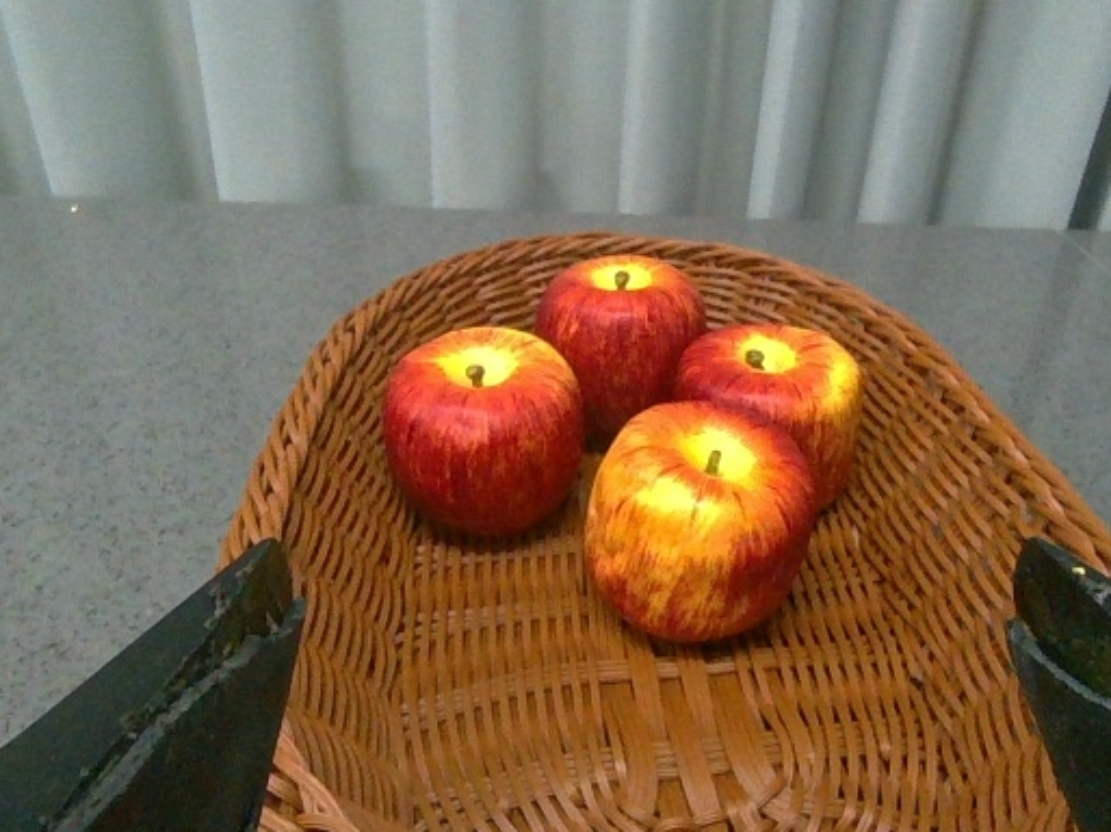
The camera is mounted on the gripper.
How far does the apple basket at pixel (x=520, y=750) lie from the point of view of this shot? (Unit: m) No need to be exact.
0.24 m
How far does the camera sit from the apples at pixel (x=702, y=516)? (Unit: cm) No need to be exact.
24 cm
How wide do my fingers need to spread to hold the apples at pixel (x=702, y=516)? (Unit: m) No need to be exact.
0.07 m
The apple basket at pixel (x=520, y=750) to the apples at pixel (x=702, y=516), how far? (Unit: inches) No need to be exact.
3 in
